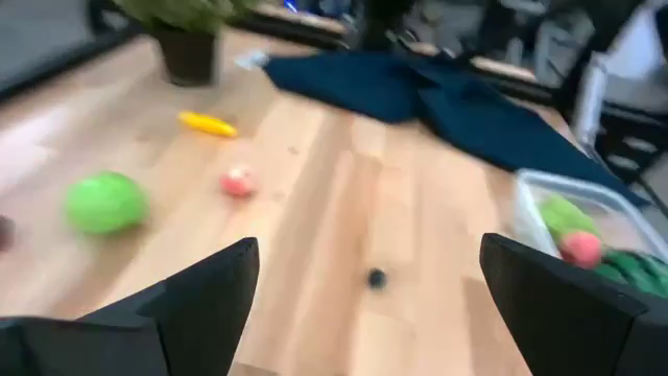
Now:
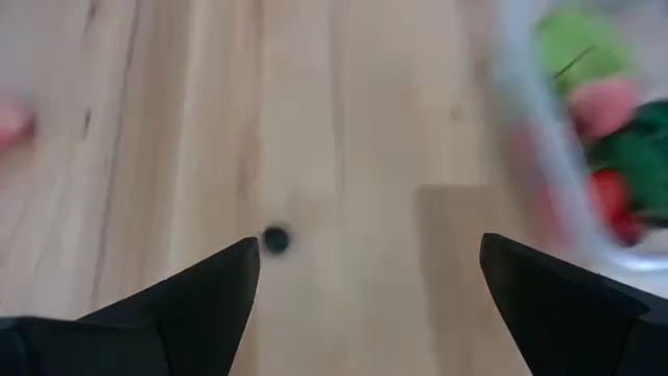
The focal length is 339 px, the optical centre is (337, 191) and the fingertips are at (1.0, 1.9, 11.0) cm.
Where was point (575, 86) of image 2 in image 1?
[562, 234]
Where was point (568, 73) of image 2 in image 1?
[560, 228]
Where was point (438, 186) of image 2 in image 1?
[475, 279]
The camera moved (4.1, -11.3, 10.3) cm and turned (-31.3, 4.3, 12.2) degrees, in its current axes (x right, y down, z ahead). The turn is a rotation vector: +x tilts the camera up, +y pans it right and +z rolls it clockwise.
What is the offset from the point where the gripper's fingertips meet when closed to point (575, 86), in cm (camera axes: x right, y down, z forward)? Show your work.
Match in image 1: (562, 234)
Lens distortion: small
Without the rotation = (562, 234) rotated by (31.3, -4.3, -12.2) degrees = (535, -9)
Disparity in y = -9 − 86 = -95 px
Pixels from centre = -9 − 191 = -200 px
Depth = (focal length × move down − pixels from centre × move ahead) / disparity = (339 × (-11.3) − (-200) × 10.3) / (-95) = (-3830.7 − (-2060)) / (-95) = -1770.7 / (-95) = 18.6 cm
Right of the camera ≈ 13.2 cm
Down from the camera ≈ -5.9 cm
From the fingertips = (right, down, depth) − fingertips = (13.2, -5.9, 18.6) − (1.0, 1.9, 11.0) = (12.2, -7.8, 7.6) cm
Between the fingers? no
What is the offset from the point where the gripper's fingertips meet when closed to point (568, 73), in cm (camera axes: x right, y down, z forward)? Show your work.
Match in image 1: (560, 228)
Lens distortion: small
Without the rotation = (560, 228) rotated by (31.3, -4.3, -12.2) degrees = (534, -16)
Disparity in y = -16 − 73 = -89 px
Pixels from centre = -16 − 191 = -207 px
Depth = (focal length × move down − pixels from centre × move ahead) / disparity = (339 × (-11.3) − (-207) × 10.3) / (-89) = (-3830.7 − (-2132.1)) / (-89) = -1698.6 / (-89) = 19.1 cm
Right of the camera ≈ 13.2 cm
Down from the camera ≈ -6.7 cm
From the fingertips = (right, down, depth) − fingertips = (13.2, -6.7, 19.1) − (1.0, 1.9, 11.0) = (12.2, -8.6, 8.1) cm
Between the fingers? no
